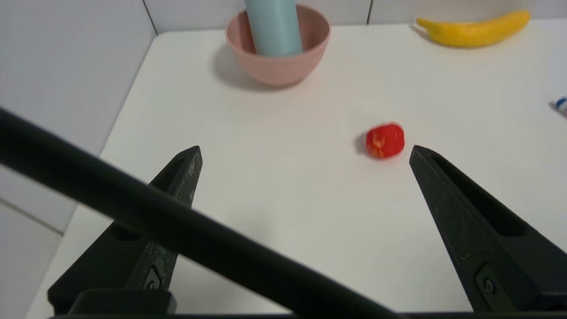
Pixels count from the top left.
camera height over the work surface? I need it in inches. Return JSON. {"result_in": 11.5}
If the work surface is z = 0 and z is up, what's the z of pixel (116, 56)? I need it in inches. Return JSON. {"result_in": 2.0}
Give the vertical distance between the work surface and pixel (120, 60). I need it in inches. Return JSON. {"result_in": 1.6}
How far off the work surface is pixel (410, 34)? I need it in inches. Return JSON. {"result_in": 0.0}
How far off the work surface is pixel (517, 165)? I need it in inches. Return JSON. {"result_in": 0.0}
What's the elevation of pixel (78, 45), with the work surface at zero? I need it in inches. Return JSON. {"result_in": 4.2}
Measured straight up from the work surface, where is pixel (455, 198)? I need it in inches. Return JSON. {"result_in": 8.1}
